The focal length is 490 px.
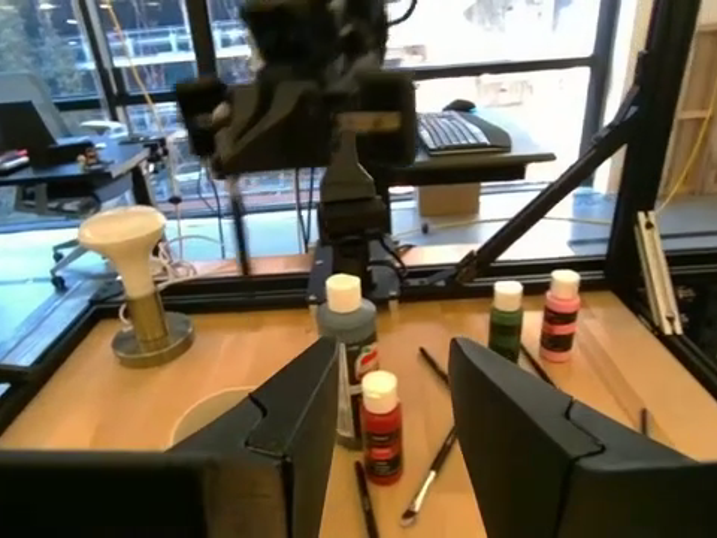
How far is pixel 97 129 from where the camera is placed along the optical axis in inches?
110.26

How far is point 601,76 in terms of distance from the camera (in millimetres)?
3276

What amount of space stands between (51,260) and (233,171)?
10.619 feet

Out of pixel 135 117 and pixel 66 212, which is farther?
pixel 135 117

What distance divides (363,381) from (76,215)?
279.1 centimetres

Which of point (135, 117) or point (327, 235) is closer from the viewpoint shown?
point (327, 235)

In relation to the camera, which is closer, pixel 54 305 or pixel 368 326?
pixel 368 326

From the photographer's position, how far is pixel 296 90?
1.032 ft

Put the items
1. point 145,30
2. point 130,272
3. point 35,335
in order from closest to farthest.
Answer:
point 130,272
point 35,335
point 145,30

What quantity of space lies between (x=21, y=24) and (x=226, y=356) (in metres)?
3.406

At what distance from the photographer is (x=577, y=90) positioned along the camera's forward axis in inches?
132.26

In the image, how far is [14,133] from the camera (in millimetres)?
2006

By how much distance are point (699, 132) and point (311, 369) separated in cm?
386.3

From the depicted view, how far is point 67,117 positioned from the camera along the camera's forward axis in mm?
3152

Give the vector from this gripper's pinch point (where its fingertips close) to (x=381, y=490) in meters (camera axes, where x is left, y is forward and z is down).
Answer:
(-0.011, 0.289, 0.164)

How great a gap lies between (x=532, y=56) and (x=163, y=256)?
3.256 meters

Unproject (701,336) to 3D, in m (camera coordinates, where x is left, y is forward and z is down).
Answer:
(-0.475, 0.674, 0.094)

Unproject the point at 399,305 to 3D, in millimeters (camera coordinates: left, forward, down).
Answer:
(-55, 659, 50)

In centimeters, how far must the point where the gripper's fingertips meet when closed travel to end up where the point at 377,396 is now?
26.5

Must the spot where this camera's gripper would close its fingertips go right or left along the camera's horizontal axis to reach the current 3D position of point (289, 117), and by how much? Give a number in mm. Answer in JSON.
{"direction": "left", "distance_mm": 52}

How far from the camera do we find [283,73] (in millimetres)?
335

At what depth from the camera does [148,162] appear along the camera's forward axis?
6.878 ft

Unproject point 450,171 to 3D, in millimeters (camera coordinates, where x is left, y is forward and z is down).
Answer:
(-199, 1060, -213)

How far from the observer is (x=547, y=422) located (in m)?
0.068

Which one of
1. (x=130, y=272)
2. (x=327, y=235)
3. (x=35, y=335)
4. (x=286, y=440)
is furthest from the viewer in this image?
(x=35, y=335)

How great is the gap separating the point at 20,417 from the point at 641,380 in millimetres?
655

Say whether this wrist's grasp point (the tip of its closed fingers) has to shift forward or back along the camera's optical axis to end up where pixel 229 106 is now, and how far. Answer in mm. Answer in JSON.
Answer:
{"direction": "forward", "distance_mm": 220}
